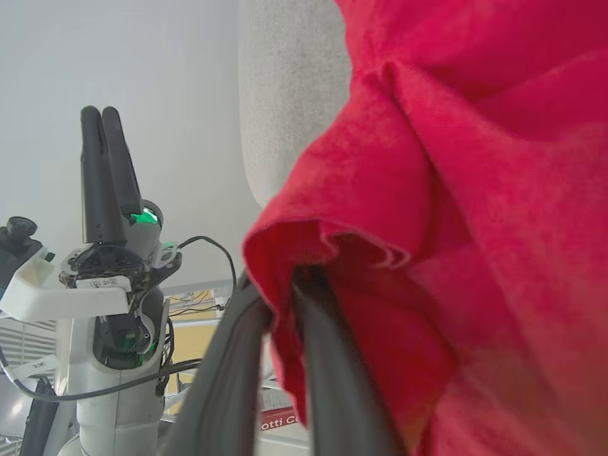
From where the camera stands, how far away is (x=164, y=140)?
22.53 inches

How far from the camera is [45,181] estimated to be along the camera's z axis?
1.747 feet

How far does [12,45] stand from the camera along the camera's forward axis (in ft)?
1.52

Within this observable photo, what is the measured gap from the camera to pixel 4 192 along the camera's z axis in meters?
0.52

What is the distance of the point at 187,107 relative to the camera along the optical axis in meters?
0.57

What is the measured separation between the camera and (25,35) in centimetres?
46.4

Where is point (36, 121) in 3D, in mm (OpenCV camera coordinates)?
(-475, -189, 503)

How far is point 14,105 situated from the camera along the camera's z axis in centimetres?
48.7

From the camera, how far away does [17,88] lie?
0.48 meters

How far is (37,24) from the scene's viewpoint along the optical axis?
46.5 cm

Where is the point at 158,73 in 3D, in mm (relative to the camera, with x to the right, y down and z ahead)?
(-264, -282, 538)
